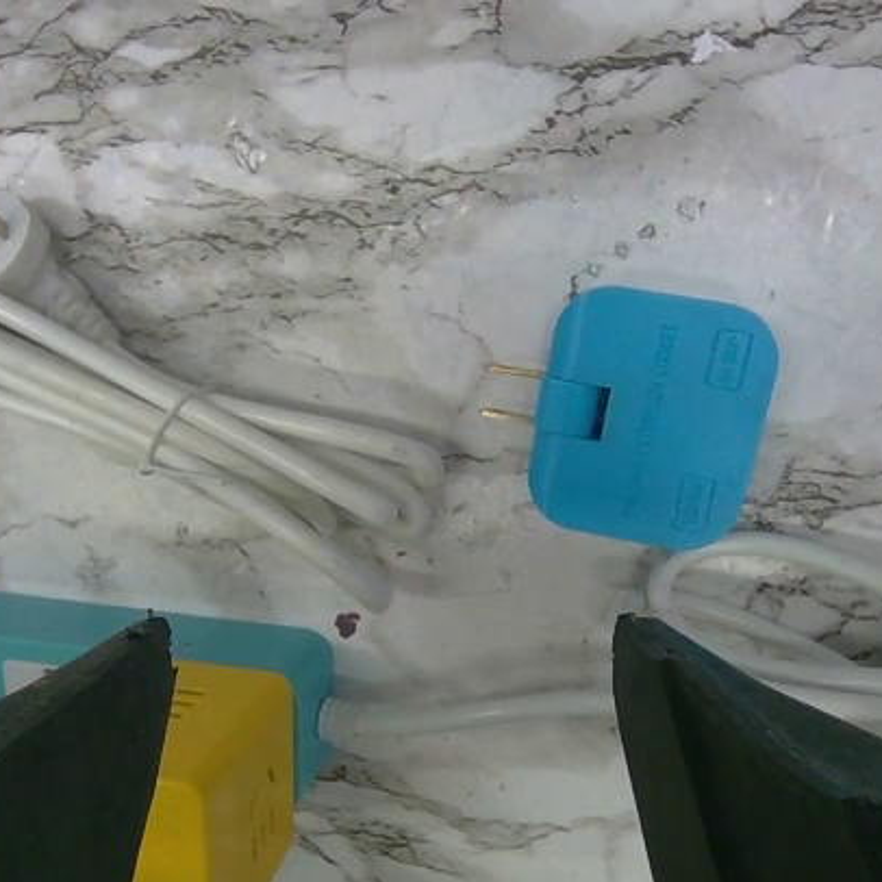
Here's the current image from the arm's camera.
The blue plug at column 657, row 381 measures 0.06 m across.
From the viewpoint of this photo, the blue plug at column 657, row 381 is 0.22 m away.
